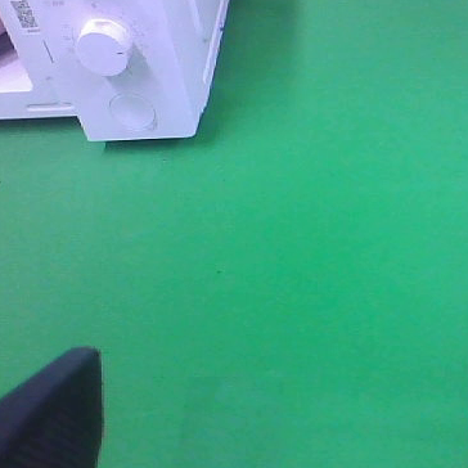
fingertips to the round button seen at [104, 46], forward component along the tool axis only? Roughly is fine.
14 in
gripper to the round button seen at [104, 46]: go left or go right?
Left
